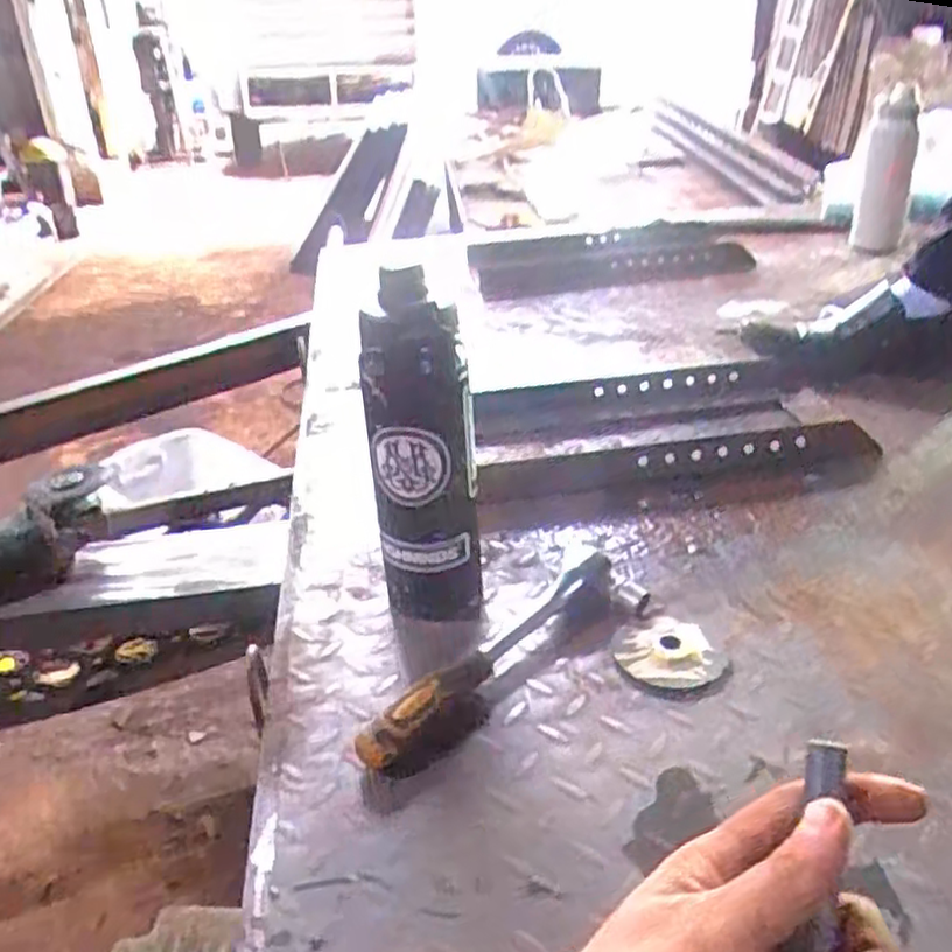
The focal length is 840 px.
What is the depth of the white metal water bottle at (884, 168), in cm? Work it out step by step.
Edges: (901, 82), (873, 254)
Physical size: about 30.2 cm
Size in pixels = sqrt((901 - 873)^2 + (254 - 82)^2) = 174 px
Depth = focal length * physical size / size in pixels = 840 * 30.2 / 174 = 145.8 cm
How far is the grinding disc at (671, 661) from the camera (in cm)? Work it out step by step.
Edges: (611, 641), (731, 672)
Physical size: about 8.6 cm
Size in pixels = sqrt((731 - 611)^2 + (672 - 641)^2) = 124 px
Depth = focal length * physical size / size in pixels = 840 * 8.6 / 124 = 58.3 cm
